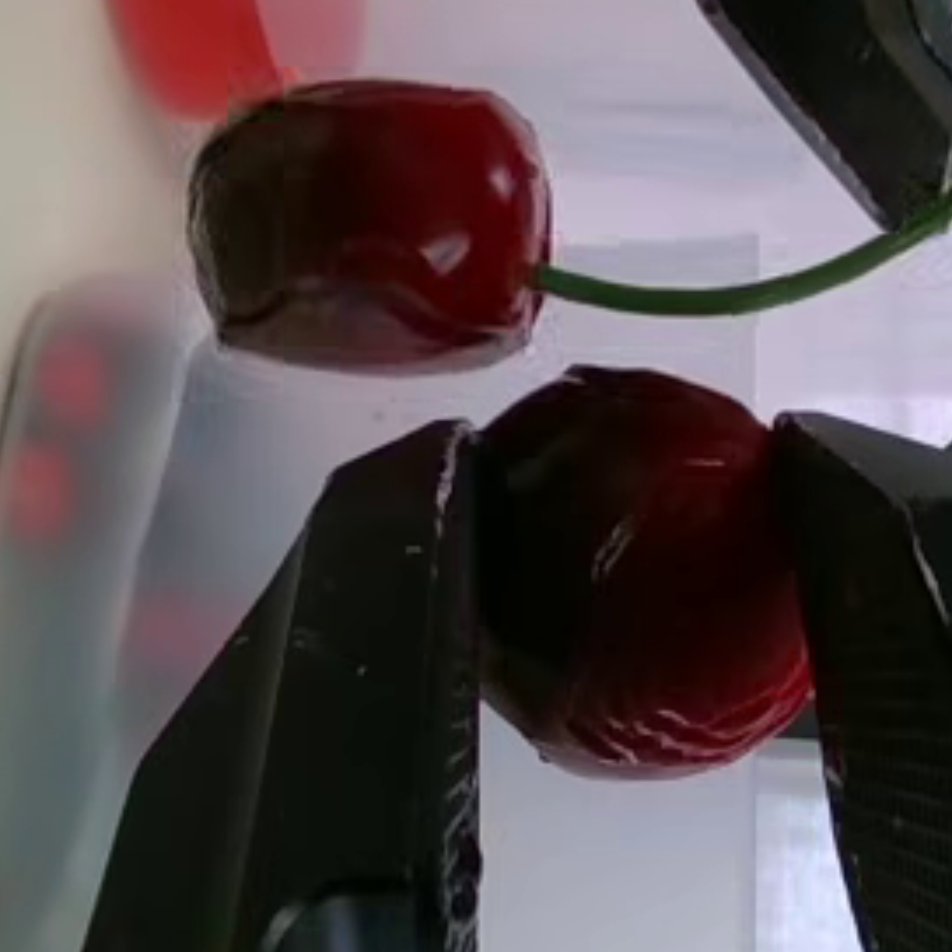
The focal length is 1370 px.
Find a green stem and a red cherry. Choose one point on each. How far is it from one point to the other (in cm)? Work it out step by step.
Green stem: pixel (946, 204), depth ≈ 11.1 cm
Red cherry: pixel (635, 575), depth ≈ 9.1 cm
Offset in the image plane ≈ 3.8 cm
Depth offset = 11.1 − 9.1 = 2.0 cm
Straight-line distance = √(offset in the image plane² + depth offset²) = √(3.8² + 2.0²) = 4.3 cm
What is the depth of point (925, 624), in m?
0.069
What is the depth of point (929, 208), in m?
0.113
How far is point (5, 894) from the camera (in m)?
0.349
